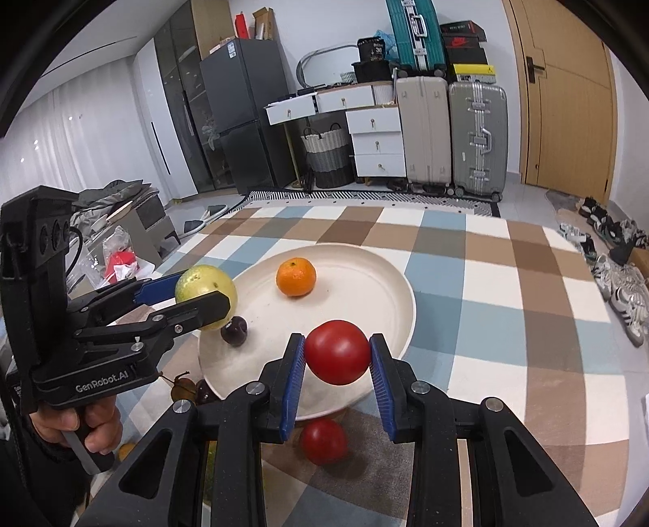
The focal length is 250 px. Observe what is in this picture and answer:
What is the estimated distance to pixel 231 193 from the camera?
8.128ft

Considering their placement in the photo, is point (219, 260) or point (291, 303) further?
point (219, 260)

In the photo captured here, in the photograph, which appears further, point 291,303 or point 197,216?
point 197,216

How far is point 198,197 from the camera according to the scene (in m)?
2.818

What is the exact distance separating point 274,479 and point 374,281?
21.2 centimetres

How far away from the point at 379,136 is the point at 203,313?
67.27 inches

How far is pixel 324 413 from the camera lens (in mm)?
148

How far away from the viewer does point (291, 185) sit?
2154 mm

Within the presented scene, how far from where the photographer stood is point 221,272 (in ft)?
0.590

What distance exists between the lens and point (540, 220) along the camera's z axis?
1163mm

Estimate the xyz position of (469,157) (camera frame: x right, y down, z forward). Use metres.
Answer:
(0.836, -0.772, 1.271)

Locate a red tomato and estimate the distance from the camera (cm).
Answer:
(337, 352), 11.4 cm

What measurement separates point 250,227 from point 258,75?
1.925 meters

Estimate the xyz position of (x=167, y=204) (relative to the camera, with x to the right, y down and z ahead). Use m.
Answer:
(-2.564, -1.155, 3.007)

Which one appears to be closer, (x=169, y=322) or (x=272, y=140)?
(x=169, y=322)

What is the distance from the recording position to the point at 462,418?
6.6 centimetres

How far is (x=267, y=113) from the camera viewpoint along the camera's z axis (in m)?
1.686

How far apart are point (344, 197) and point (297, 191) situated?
1.598 ft
